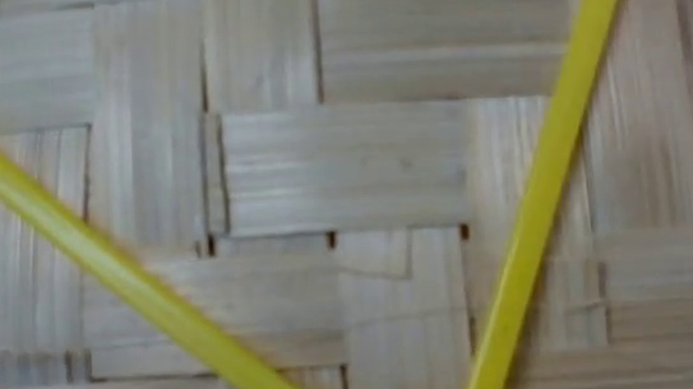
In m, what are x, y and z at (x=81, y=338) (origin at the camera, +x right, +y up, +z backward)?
(-0.028, -0.015, -0.124)

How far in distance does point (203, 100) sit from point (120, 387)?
3.2 centimetres

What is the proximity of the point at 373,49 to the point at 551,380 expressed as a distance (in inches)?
1.60

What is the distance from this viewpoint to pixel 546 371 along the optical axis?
0.12 m

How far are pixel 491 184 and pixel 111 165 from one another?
4.2cm

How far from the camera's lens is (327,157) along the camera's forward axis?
12.5cm

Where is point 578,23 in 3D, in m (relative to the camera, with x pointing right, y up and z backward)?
(0.026, 0.019, -0.127)

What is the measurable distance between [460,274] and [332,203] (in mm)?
16

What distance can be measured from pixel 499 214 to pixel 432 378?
19 millimetres

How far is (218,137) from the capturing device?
0.415ft

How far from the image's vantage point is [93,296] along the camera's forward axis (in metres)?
0.12

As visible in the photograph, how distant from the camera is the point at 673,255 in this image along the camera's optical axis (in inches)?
4.81

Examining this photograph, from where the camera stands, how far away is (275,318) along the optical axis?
4.77 inches

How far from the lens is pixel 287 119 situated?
0.415 feet

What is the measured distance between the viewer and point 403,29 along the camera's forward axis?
0.13 m

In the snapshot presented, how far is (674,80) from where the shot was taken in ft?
0.41

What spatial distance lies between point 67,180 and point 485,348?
50 mm

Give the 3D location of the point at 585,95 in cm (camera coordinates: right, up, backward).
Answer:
(2.6, 1.1, -12.6)
